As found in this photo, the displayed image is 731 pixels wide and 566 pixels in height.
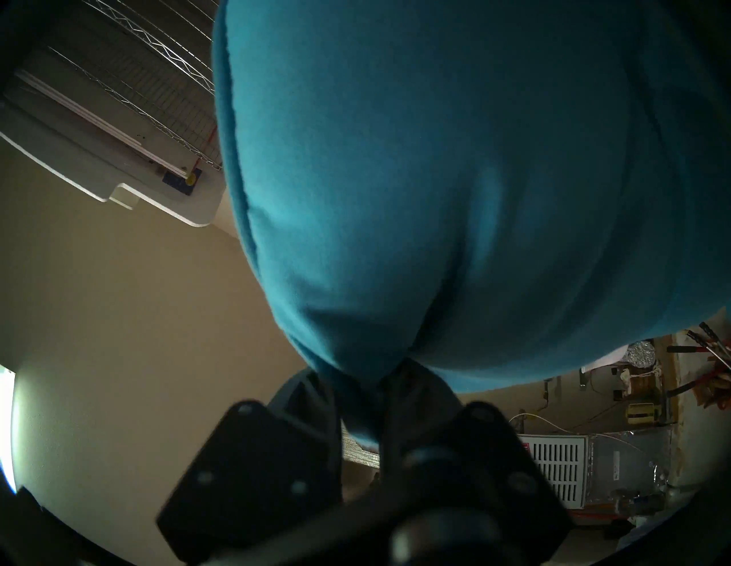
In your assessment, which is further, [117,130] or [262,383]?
[262,383]

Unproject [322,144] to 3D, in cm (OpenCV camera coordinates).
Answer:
(-0.9, -3.1, 6.1)

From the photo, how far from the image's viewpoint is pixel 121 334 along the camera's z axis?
4.847 ft

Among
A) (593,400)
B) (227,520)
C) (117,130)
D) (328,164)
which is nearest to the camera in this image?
(227,520)

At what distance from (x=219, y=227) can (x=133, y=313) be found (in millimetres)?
891

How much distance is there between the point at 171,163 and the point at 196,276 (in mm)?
1407

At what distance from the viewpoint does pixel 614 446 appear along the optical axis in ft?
3.545

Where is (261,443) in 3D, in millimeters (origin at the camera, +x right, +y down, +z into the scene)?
(-25, 40, 63)

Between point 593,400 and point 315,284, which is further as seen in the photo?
point 593,400

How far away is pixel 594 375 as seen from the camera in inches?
64.45

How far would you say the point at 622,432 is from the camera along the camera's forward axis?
1.084 metres

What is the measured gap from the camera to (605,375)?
157.3 cm

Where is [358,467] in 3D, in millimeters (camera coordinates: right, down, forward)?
(-48, 1664, 2325)

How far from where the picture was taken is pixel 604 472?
105.5 cm

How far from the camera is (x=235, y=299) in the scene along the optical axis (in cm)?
214.6

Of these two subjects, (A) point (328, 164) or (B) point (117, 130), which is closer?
(A) point (328, 164)

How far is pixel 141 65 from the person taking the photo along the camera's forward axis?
621 millimetres

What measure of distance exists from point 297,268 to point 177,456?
7.553 feet

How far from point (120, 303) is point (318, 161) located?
80.58 inches

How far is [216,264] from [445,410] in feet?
7.534

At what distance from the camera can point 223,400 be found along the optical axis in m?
1.946

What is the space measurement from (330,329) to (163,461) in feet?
7.462

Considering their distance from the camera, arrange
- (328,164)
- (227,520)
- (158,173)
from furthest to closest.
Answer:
(158,173) → (328,164) → (227,520)
